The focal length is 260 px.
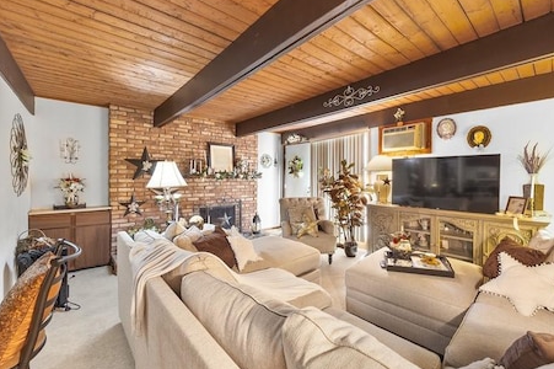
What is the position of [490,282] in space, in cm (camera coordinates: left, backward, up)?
(-148, -172, -67)

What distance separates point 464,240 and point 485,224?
1.08 feet

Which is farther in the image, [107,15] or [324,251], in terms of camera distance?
[324,251]

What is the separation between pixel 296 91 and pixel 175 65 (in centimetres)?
148

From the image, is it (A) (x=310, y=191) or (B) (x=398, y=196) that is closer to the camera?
(B) (x=398, y=196)

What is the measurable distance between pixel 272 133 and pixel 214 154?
163cm

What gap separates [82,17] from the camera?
6.11 ft

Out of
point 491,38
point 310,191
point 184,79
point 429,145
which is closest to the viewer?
point 491,38

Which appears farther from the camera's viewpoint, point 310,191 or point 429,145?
point 310,191

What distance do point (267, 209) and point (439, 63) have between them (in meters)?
4.63

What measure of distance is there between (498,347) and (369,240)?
9.68 feet

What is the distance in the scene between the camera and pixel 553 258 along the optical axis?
1.65 meters

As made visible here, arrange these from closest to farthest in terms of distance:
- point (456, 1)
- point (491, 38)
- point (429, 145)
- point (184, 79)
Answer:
point (456, 1) → point (491, 38) → point (184, 79) → point (429, 145)

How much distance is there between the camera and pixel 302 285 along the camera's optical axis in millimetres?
1873

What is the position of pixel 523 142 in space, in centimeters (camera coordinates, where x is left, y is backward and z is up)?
(-302, -301, 52)

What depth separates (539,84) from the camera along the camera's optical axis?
2.66 m

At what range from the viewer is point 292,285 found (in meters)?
1.90

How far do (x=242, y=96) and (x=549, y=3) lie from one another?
3.08 meters

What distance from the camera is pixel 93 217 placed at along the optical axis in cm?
391

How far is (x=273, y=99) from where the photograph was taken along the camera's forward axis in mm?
3779

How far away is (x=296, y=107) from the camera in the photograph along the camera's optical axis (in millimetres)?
3871

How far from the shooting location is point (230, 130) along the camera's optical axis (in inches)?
212

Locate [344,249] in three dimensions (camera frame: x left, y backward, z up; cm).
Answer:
(-114, -426, -106)
